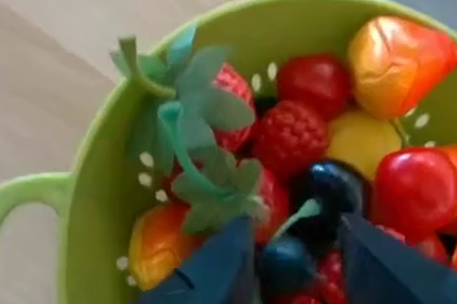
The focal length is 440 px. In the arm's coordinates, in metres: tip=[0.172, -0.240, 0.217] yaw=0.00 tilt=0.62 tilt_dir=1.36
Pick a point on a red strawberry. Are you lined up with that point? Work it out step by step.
Red strawberry: pixel (290, 135)
Going straight down, the gripper lands at: (301, 238)
Error right in the picture ≈ 0.000 m
Error up in the picture ≈ 0.031 m
Picture right, in the arm's axes = (cos(yaw), sin(yaw)) = (cos(0.00), sin(0.00)) = (1.000, 0.000)
Picture up, in the arm's axes = (-sin(yaw), cos(yaw)) = (0.000, 1.000)
Move = error right × picture right + error up × picture up = 0.000 × (1.000, 0.000) + 0.031 × (0.000, 1.000) = (0.000, 0.031) m
Target = tip + move = (0.172, -0.240) + (0.000, 0.031) = (0.172, -0.209) m
Distance to move = √(0.000² + 0.031²) = 0.031 m
Lined up (within 0.02 m)? 0.031 ≥ 0.02, so no
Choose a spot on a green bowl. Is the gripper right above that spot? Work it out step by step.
Green bowl: pixel (275, 26)
Going straight down, the gripper lands at: (301, 238)
Error right in the picture ≈ -0.005 m
Error up in the picture ≈ 0.065 m
Picture right, in the arm's axes = (cos(yaw), sin(yaw)) = (cos(0.00), sin(0.00)) = (1.000, 0.000)
Picture up, in the arm's axes = (-sin(yaw), cos(yaw)) = (0.000, 1.000)
Move = error right × picture right + error up × picture up = -0.005 × (1.000, 0.000) + 0.065 × (0.000, 1.000) = (-0.005, 0.065) m
Target = tip + move = (0.172, -0.240) + (-0.005, 0.065) = (0.167, -0.175) m
Distance to move = √((-0.005)² + 0.065²) = 0.065 m
Lined up (within 0.02 m)? 0.065 ≥ 0.02, so no
